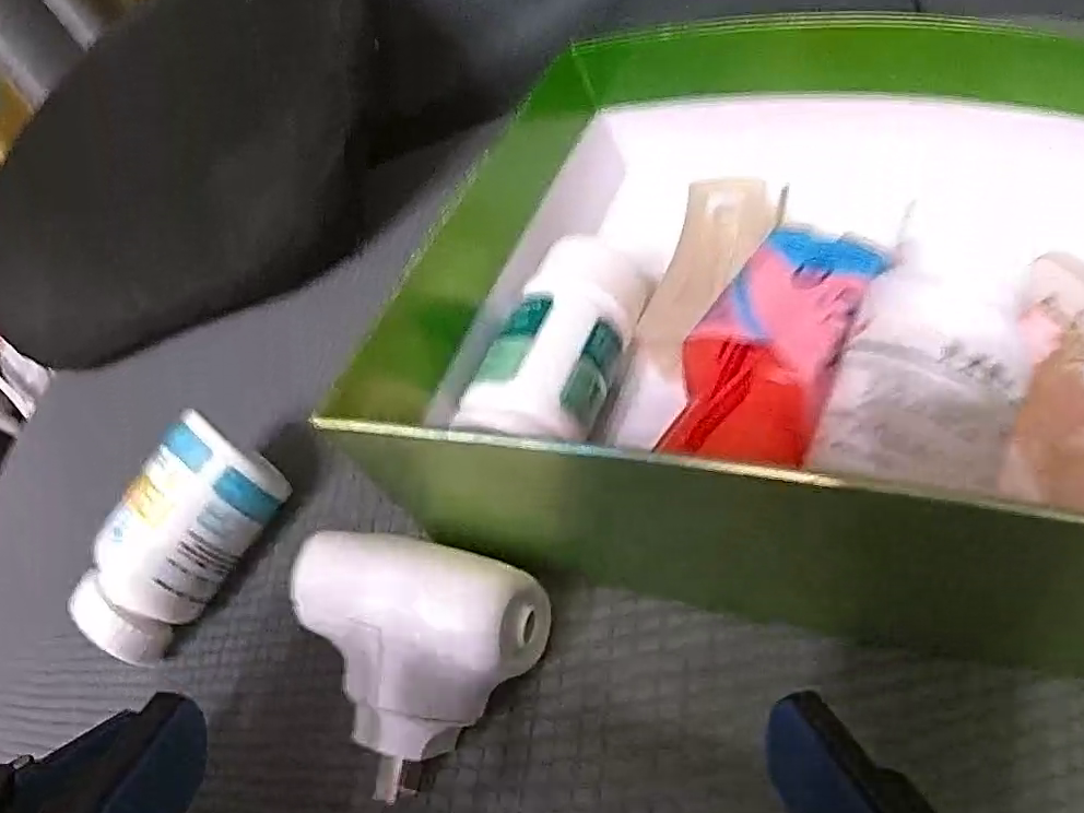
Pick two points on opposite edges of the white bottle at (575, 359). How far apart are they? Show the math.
Physical span ≈ 3.7 cm
Endpoints: (506, 322), (615, 381)
Span in pixels = √((615 − 506)² + (381 − 322)²) = 124 px
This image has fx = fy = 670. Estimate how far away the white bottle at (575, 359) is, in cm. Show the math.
Depth = focal length × physical span ÷ span in pixels = 670 × 3.7 ÷ 124 = 20.0 cm
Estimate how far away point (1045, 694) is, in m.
0.11
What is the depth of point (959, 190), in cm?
19.3
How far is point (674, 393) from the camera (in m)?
0.21
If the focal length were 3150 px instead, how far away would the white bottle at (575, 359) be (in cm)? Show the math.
Depth = focal length × physical span ÷ span in pixels = 3150 × 3.7 ÷ 124 = 94.0 cm
